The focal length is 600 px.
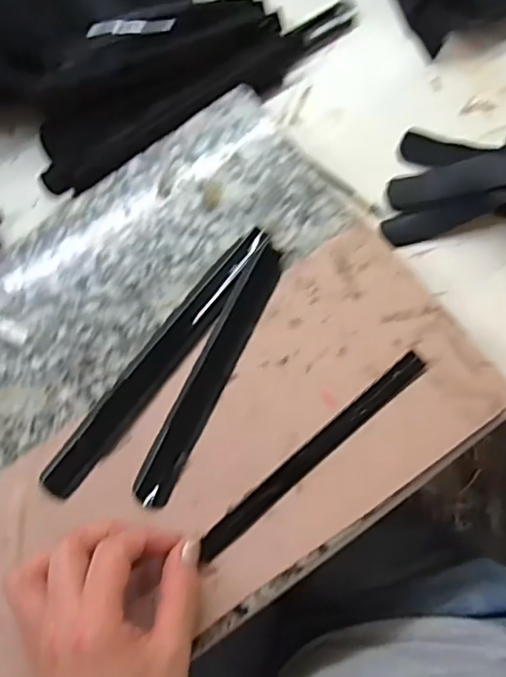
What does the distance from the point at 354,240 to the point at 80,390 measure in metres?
0.199

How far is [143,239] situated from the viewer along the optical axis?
0.397 m

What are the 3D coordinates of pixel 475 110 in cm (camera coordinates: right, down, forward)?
(16.0, -16.4, 42.7)

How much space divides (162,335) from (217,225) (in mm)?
82

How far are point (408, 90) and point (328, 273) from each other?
0.542ft

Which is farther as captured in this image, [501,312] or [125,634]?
[501,312]

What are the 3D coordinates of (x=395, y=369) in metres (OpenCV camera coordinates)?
(0.086, 0.019, 0.359)

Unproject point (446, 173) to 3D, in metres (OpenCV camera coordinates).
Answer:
(0.128, -0.109, 0.394)

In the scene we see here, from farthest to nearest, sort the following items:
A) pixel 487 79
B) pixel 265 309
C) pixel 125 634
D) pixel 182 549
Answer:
1. pixel 487 79
2. pixel 265 309
3. pixel 182 549
4. pixel 125 634

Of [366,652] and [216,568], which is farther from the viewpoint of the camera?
[366,652]

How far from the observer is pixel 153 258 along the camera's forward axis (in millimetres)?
394

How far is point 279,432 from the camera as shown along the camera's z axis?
357mm

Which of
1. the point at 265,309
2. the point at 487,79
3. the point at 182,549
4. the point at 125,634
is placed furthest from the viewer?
the point at 487,79

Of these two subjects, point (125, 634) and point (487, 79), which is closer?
point (125, 634)

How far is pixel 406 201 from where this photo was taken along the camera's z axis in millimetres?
413

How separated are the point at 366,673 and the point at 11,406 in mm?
284

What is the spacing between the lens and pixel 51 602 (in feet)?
1.002

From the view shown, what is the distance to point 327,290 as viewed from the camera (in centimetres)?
37.7

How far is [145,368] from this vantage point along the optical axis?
37.2 cm

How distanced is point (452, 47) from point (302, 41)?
11.0 centimetres

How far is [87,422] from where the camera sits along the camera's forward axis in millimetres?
368

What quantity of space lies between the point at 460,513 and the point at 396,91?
80.9 cm

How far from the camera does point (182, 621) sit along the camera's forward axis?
311 mm
